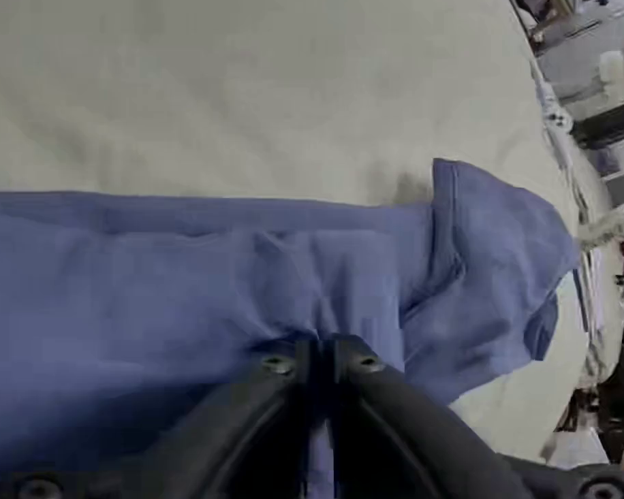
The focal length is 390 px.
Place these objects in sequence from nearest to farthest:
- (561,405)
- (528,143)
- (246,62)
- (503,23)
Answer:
(246,62) < (561,405) < (528,143) < (503,23)

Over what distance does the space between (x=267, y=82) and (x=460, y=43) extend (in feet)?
1.047

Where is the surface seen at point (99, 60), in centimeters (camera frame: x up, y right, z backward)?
(6.3, -7.6, -11.1)

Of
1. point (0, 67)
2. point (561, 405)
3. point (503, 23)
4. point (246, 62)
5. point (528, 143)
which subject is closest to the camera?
point (0, 67)

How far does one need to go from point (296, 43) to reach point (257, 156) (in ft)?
0.253

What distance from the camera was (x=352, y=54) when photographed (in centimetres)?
21.7

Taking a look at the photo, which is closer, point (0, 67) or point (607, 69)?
point (0, 67)

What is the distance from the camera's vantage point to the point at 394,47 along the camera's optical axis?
25.9 cm

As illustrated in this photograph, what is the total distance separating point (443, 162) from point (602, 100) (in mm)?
2686

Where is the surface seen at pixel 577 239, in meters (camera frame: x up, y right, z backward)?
(-0.005, 0.520, -0.654)

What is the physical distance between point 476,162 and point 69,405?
337mm

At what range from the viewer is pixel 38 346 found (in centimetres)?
8.5

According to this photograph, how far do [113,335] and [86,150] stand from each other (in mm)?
58

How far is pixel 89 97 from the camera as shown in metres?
0.109

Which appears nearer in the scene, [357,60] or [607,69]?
[357,60]

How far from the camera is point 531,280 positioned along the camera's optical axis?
212mm

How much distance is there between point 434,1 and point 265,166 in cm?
34.1

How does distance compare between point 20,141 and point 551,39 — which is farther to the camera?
point 551,39

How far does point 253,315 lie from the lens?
4.50 inches

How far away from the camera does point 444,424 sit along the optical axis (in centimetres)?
7.3

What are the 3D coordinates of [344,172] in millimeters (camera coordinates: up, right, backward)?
(39, 16, -192)

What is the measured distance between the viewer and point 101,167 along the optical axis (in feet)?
0.361

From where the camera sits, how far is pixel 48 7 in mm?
97
